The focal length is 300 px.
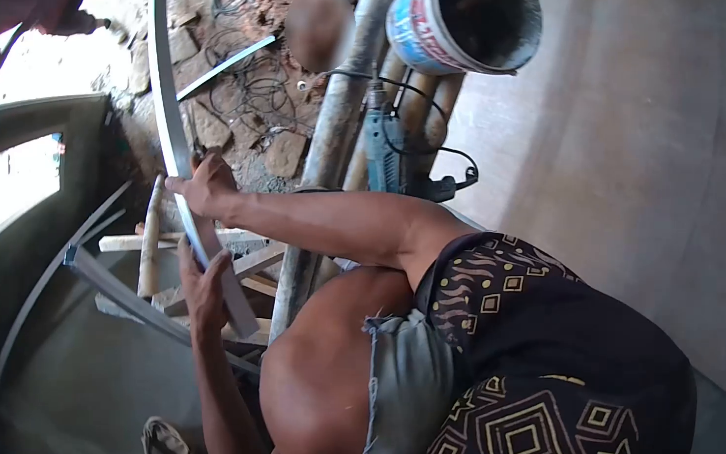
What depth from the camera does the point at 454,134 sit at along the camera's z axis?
1.359 metres

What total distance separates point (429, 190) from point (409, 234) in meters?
0.271

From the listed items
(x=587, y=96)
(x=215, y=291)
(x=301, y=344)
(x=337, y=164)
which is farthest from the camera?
(x=587, y=96)

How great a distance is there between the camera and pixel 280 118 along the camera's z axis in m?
1.782

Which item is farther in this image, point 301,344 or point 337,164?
point 337,164

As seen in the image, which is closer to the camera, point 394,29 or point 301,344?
point 301,344

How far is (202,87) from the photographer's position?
1534 mm

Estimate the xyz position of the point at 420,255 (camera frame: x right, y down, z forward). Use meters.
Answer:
(0.052, 0.026, 0.272)

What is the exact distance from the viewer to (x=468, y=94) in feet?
4.112

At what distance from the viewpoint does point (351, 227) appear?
30.8 centimetres

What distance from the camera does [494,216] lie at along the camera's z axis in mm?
1156

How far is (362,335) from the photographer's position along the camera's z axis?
0.181 m

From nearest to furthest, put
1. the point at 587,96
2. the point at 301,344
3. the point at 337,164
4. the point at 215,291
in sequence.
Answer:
the point at 301,344
the point at 215,291
the point at 337,164
the point at 587,96

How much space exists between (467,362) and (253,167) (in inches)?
77.20

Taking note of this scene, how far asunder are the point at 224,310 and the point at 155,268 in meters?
0.569

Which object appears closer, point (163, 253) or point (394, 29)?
point (394, 29)

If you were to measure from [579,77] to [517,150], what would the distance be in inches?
15.79

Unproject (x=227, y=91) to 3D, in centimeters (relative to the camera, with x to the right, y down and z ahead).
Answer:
(-86.4, -81.2, 160.4)

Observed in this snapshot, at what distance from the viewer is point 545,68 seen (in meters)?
0.931

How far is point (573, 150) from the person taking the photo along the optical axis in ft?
2.669

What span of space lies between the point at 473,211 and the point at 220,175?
3.578 feet

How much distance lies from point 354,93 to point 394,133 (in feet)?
0.326

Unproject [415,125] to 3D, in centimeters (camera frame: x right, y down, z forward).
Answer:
(9.1, -17.9, 50.6)
